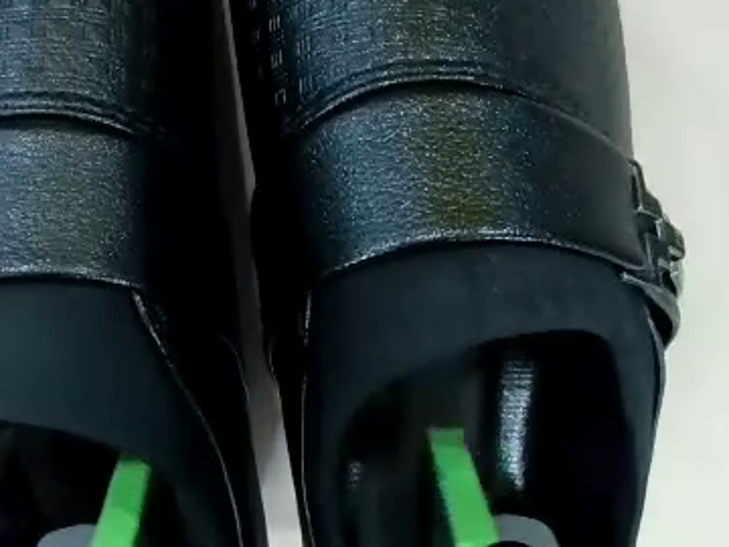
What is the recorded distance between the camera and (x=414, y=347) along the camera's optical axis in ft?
0.33

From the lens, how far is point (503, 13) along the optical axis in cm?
11.4

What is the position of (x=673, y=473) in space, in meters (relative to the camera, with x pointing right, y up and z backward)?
(0.106, -0.068, -0.231)

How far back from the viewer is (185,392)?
10.3 cm

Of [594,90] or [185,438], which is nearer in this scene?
[185,438]

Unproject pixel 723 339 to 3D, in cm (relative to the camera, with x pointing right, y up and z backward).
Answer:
(11.6, -2.1, -21.7)

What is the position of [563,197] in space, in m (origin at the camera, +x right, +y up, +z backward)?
(0.030, 0.011, -0.107)

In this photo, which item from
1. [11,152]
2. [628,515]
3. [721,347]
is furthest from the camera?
[721,347]

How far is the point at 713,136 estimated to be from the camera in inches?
7.69

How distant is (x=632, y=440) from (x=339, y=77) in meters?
0.08

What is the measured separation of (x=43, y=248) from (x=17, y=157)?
0.01 metres

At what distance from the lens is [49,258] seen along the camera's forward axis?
9.5 centimetres

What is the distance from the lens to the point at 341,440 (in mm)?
106

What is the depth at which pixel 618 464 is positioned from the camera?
11.7 centimetres

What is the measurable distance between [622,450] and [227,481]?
0.212ft

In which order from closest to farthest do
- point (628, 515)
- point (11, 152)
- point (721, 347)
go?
point (11, 152), point (628, 515), point (721, 347)

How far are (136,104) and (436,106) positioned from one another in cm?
4.6

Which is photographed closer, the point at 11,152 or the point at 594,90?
the point at 11,152

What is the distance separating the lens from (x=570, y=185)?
10.9 centimetres

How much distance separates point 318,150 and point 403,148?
14mm

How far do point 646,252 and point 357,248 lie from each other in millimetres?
48

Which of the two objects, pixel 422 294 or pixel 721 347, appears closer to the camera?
pixel 422 294

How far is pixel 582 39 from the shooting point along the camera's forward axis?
0.404 feet
